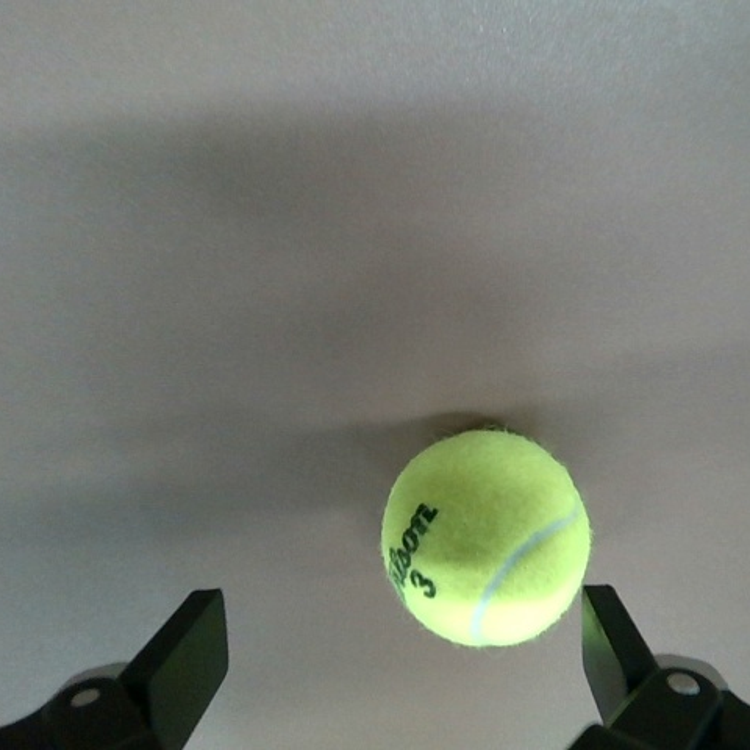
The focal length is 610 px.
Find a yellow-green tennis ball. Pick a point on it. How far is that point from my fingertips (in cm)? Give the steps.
Where the fingertips would meet: pixel (404, 597), depth ≈ 16.4 cm
Yellow-green tennis ball: pixel (488, 524), depth ≈ 17.5 cm
Forward = object depth - fingertip depth = 17.5 - 16.4 = 1.1 cm
Right of the fingertips ≈ 2.4 cm
Down from the fingertips ≈ -1.7 cm
Total distance = √(forward² + right² + down²) = √(1.1² + 2.4² + (-1.7)²) = 3.1 cm
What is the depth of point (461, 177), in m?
0.18
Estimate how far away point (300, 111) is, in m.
0.17
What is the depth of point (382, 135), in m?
0.17
